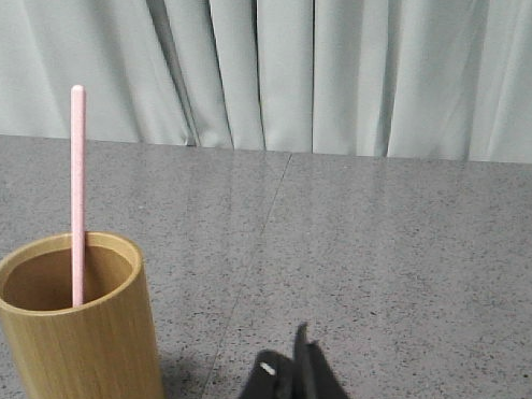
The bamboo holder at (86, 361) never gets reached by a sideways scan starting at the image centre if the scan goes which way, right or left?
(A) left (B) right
(B)
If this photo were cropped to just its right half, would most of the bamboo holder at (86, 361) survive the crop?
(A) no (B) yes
(A)
